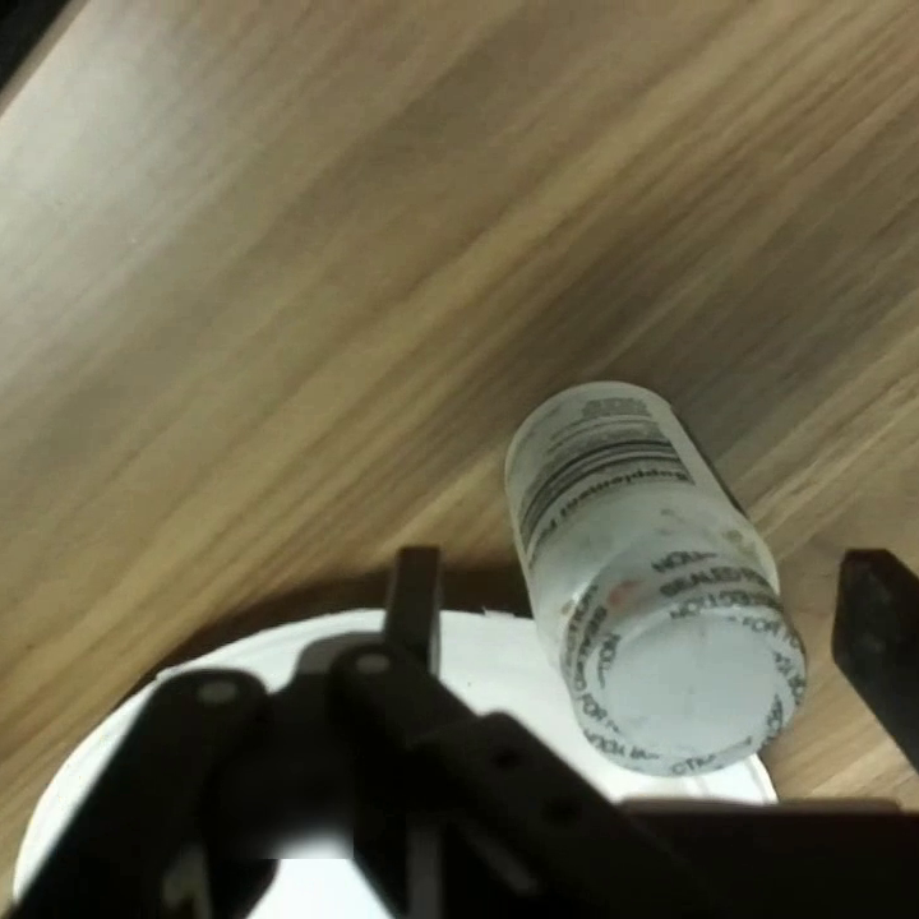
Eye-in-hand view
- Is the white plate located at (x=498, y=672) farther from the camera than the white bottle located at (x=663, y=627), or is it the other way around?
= white plate
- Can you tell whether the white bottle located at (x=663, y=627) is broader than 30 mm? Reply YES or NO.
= YES
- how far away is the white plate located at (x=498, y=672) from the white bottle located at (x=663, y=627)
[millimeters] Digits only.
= 100
